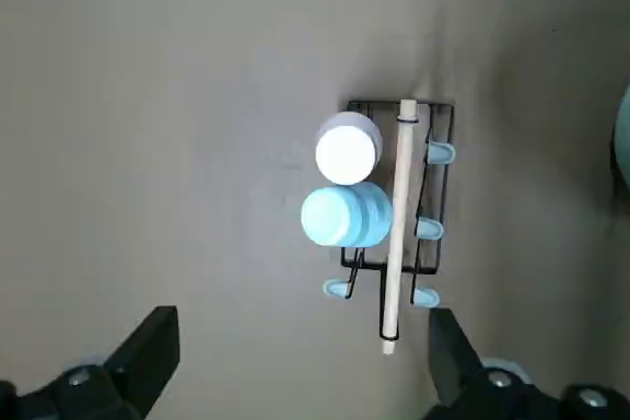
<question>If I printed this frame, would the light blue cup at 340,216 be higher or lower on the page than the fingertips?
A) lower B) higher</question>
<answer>B) higher</answer>
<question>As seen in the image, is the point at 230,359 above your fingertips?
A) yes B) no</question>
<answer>B) no</answer>
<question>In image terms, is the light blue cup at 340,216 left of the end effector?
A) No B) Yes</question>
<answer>A) No</answer>
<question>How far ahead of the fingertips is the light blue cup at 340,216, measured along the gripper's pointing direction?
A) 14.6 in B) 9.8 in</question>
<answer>B) 9.8 in</answer>
